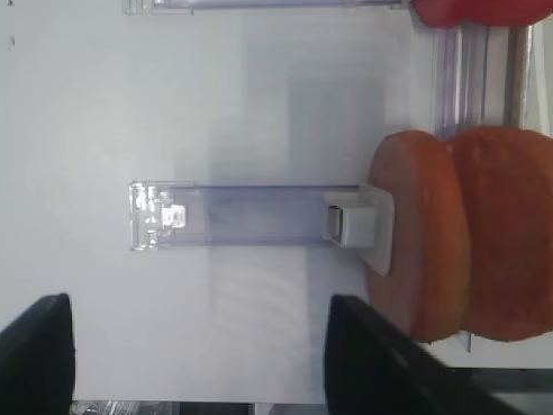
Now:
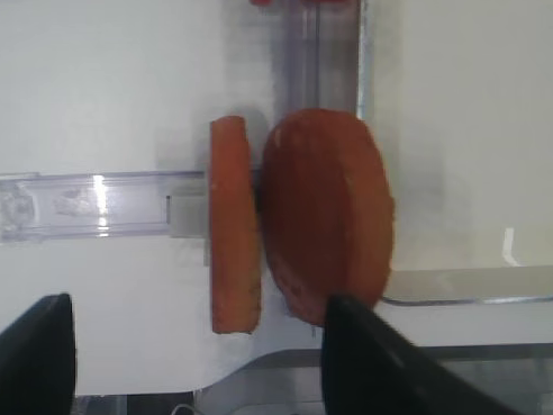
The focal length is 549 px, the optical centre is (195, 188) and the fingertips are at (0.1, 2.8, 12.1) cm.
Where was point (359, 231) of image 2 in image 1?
out of view
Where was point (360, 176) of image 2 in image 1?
out of view
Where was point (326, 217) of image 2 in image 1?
[522, 230]
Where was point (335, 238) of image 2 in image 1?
[536, 251]
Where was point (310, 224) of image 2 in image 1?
[497, 238]
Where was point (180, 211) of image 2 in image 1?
[352, 222]
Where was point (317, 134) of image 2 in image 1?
[508, 150]
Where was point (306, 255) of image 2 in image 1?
[488, 270]
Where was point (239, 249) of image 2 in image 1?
[455, 254]
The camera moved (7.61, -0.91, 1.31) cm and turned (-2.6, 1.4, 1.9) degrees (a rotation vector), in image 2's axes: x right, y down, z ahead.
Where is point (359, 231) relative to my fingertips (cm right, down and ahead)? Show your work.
In image 1: out of view, so can't triangulate
Depth ≈ 20.0 cm
Right of the camera = (x - centre x) * depth / focal length = (359 - 195) * 20.0 / 549 = 6.0 cm
Down from the camera = (y - centre y) * depth / focal length = (231 - 188) * 20.0 / 549 = 1.6 cm
From the fingertips = (right, down, depth) - fingertips = (6.0, 1.6, 20.0) - (0.1, 2.8, 12.1) = (5.9, -1.2, 7.9) cm
Between the fingers? no
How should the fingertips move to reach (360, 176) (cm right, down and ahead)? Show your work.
In image 1: out of view, so can't triangulate
Depth ≈ 20.0 cm
Right of the camera = (x - centre x) * depth / focal length = (360 - 195) * 20.0 / 549 = 6.0 cm
Down from the camera = (y - centre y) * depth / focal length = (176 - 188) * 20.0 / 549 = -0.4 cm
From the fingertips = (right, down, depth) - fingertips = (6.0, -0.4, 20.0) - (0.1, 2.8, 12.1) = (5.9, -3.2, 7.9) cm
Between the fingers? no
